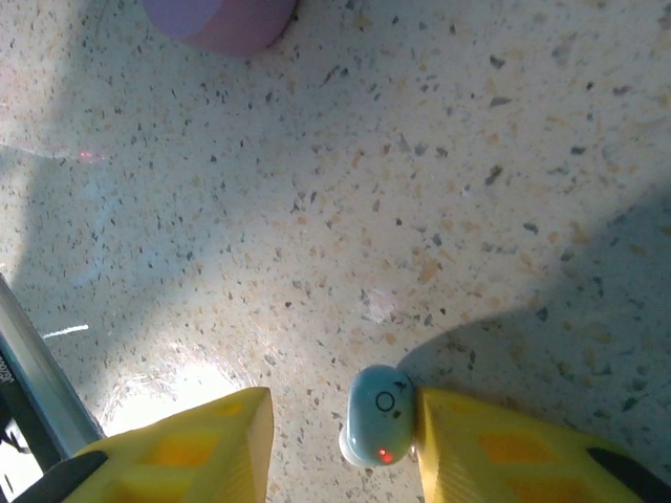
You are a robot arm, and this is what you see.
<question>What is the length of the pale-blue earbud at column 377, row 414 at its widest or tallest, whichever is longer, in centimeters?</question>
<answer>2 centimeters.</answer>
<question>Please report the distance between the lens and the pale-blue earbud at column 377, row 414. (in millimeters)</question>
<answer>88 millimeters.</answer>
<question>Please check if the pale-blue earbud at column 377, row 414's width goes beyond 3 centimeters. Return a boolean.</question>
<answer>False</answer>
